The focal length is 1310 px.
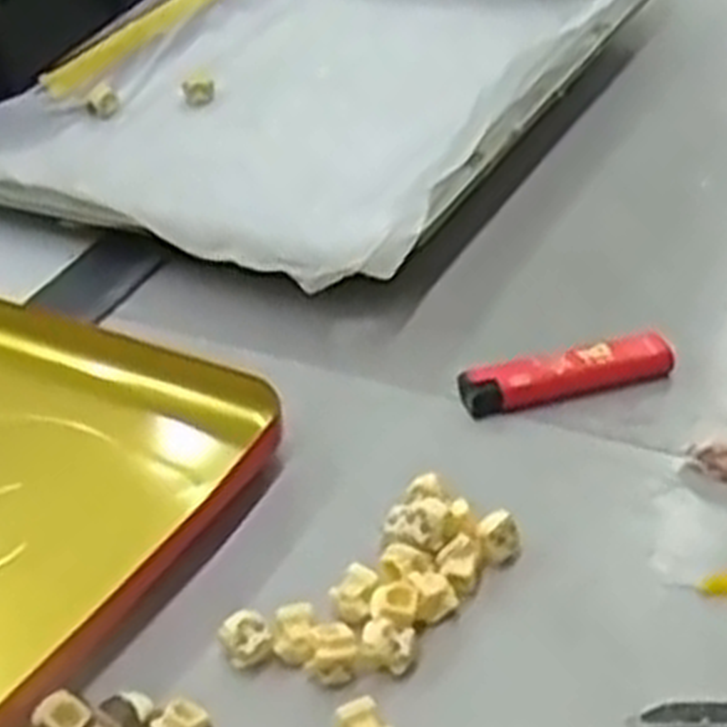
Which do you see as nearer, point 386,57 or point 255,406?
point 255,406

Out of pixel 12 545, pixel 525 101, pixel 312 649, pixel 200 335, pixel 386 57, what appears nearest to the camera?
pixel 312 649

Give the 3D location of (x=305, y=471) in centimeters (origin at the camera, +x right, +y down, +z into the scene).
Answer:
(-2.0, 3.7, 44.3)

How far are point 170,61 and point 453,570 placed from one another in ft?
1.411

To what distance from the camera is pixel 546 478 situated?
442mm

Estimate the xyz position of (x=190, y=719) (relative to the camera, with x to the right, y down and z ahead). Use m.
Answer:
(-0.047, 0.097, 0.354)

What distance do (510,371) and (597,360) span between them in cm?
3.2

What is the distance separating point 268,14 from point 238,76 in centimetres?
7.8

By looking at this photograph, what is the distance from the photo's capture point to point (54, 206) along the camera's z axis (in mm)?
566

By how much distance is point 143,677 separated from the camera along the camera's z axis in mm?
376

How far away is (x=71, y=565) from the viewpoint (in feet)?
1.373

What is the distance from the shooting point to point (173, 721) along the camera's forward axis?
0.353 meters

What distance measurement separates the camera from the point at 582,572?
1.345ft

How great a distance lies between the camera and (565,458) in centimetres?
45.1

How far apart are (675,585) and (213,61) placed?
452mm

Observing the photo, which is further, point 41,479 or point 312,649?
point 41,479

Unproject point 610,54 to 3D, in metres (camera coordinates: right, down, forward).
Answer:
(0.126, -0.158, 0.670)

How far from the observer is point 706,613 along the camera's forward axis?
0.390 metres

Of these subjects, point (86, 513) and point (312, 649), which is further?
point (86, 513)

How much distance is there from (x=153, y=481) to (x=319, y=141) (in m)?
0.259

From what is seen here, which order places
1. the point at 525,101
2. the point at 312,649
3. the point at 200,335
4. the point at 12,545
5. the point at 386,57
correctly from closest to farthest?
the point at 312,649
the point at 12,545
the point at 200,335
the point at 525,101
the point at 386,57

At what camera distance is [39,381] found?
1.594 ft

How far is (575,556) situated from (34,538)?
0.177 m
